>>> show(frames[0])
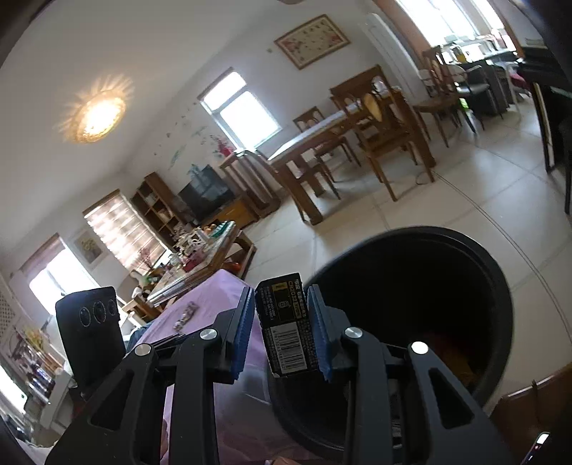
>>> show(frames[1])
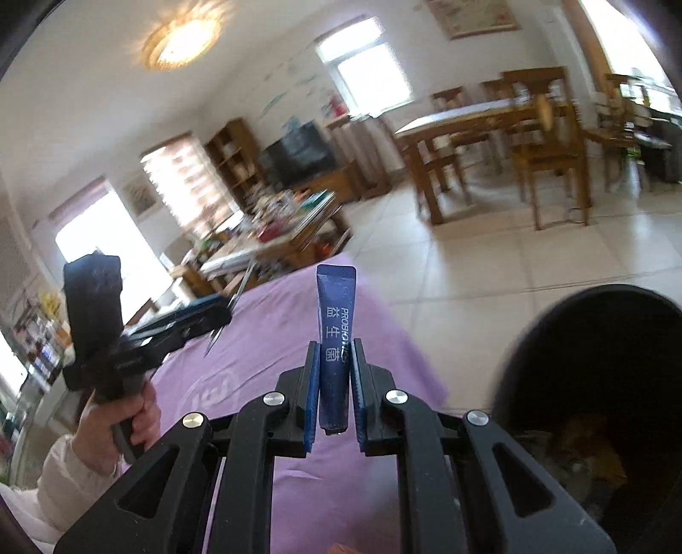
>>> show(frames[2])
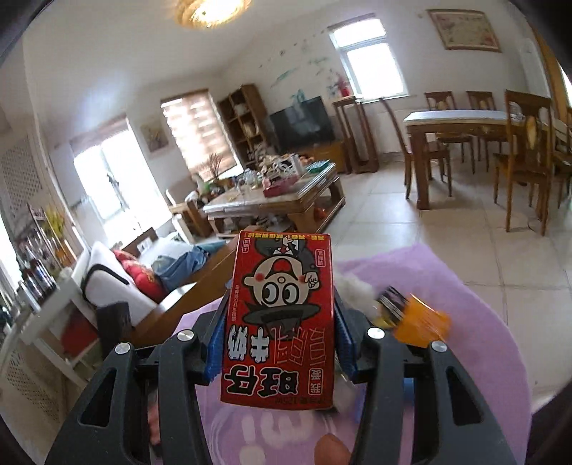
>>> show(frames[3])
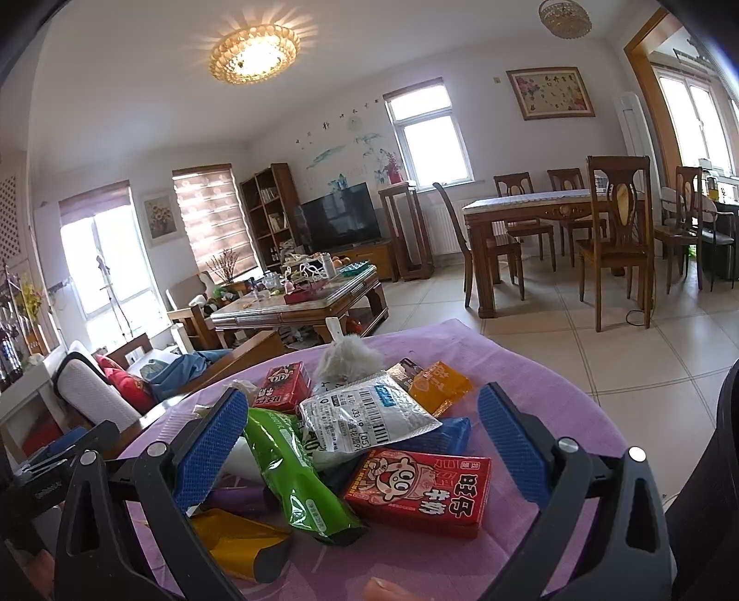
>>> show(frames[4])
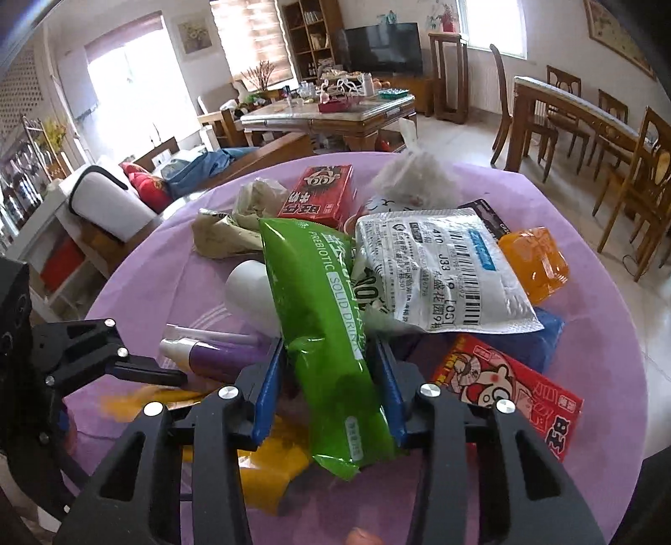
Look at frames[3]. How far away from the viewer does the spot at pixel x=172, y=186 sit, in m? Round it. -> roughly 3.2 m
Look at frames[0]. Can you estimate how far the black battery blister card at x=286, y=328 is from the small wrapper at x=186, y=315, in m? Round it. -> roughly 0.5 m
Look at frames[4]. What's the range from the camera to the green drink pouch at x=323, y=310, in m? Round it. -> roughly 0.1 m
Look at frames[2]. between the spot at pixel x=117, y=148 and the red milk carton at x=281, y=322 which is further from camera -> the spot at pixel x=117, y=148
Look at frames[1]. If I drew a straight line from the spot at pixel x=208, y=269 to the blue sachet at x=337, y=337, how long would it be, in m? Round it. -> roughly 3.0 m
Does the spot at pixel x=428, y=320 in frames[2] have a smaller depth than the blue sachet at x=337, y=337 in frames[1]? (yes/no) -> no
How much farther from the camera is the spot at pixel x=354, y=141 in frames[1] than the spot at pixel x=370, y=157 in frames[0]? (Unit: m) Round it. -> 1.5 m
